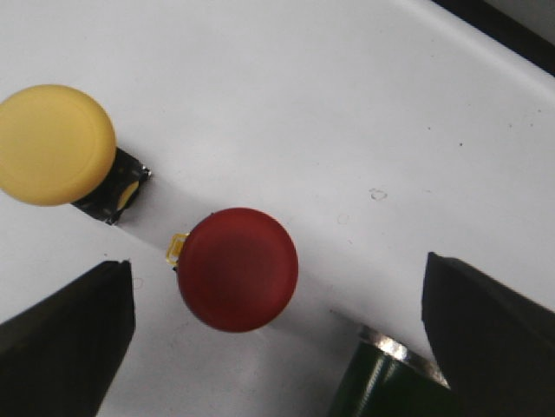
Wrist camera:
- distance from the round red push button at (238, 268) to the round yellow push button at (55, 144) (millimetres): 68
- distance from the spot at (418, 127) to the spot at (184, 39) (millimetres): 135
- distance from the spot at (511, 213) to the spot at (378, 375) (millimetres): 143
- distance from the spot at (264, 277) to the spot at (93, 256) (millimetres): 103
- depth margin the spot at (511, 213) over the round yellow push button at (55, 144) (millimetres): 104
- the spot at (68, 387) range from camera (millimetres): 74
